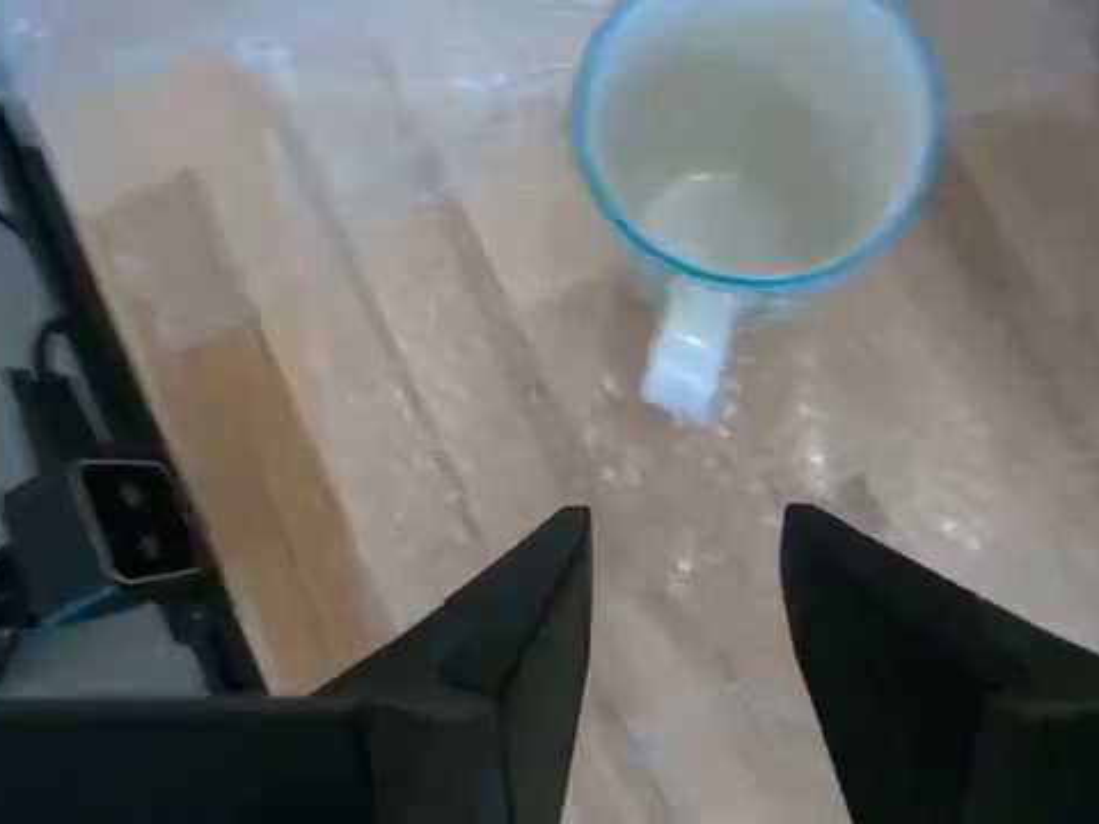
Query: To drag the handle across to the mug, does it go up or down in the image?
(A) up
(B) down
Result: A
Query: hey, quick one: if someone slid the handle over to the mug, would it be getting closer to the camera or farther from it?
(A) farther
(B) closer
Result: A
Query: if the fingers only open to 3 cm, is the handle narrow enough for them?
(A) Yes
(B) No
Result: A
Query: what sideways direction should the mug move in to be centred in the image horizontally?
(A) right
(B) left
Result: B
